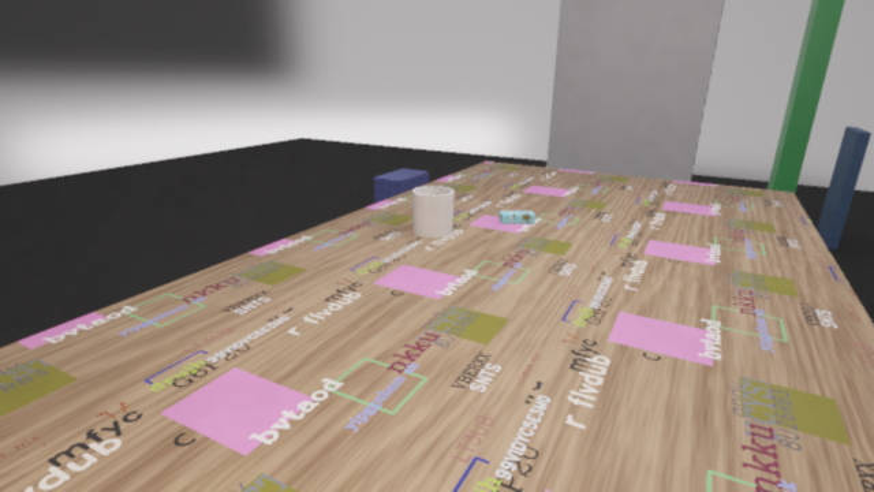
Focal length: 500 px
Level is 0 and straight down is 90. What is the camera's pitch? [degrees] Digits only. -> 20
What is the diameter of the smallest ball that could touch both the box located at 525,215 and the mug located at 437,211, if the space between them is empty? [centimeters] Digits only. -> 10.8
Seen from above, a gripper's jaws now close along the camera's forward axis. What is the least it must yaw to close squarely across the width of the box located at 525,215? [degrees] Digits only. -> 3
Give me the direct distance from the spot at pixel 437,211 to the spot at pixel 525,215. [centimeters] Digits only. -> 19.8
